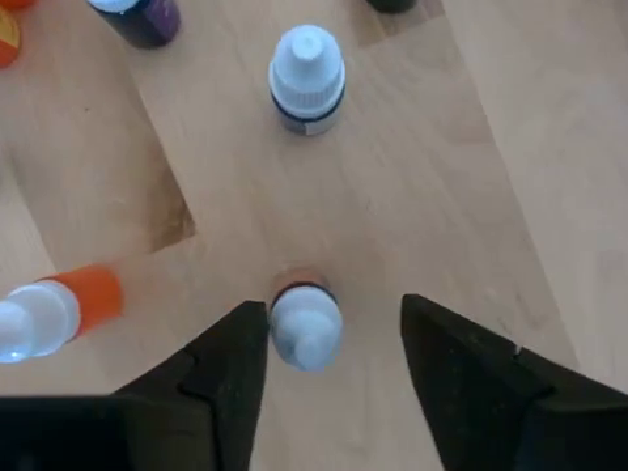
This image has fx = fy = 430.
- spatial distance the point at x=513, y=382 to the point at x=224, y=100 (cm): 10.7
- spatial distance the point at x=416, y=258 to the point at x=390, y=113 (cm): 4.5
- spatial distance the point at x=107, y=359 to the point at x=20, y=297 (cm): 4.6
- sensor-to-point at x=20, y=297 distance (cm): 9.7
